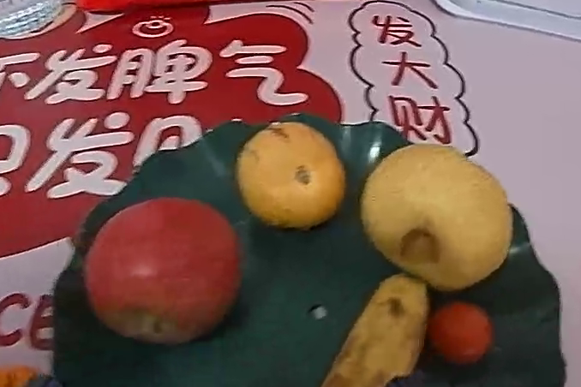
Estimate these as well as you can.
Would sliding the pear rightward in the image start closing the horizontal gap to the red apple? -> no
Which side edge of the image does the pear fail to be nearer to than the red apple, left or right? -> left
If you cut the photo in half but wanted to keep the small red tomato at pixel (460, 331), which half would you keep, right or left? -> right
